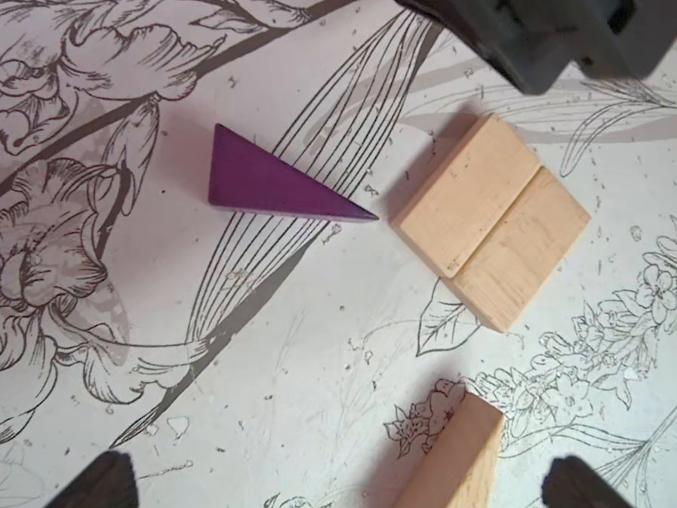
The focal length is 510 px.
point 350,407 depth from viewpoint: 8.2 inches.
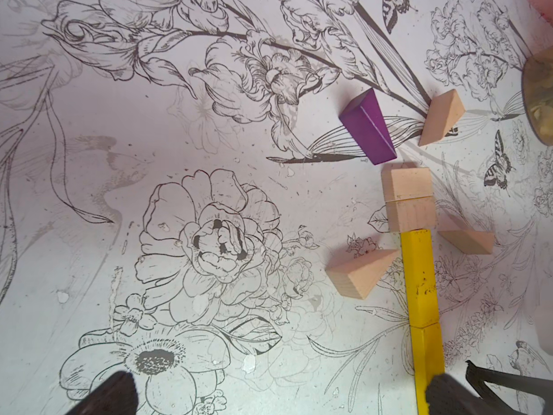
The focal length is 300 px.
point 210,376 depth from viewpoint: 8.2 inches.
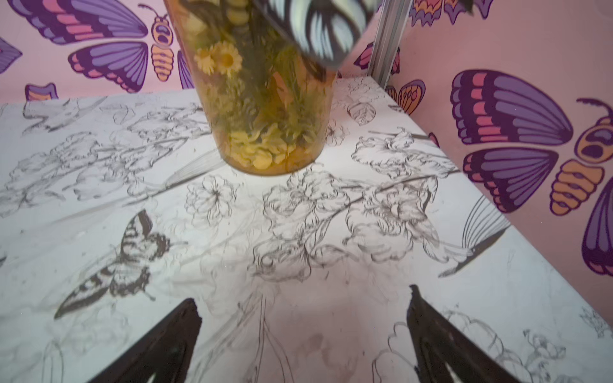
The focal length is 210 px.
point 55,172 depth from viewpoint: 9.5 inches.
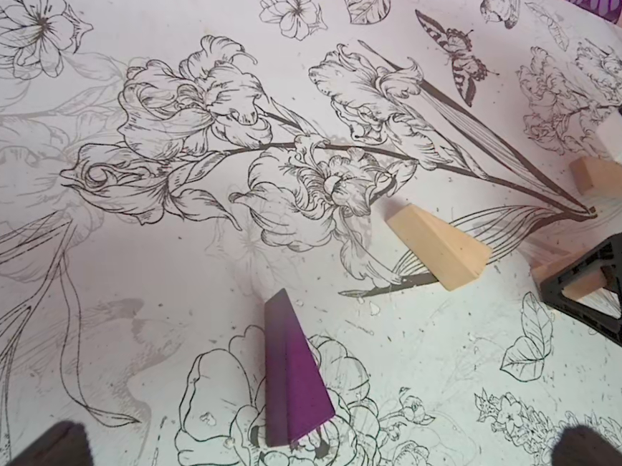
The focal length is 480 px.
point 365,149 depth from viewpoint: 13.1 inches.
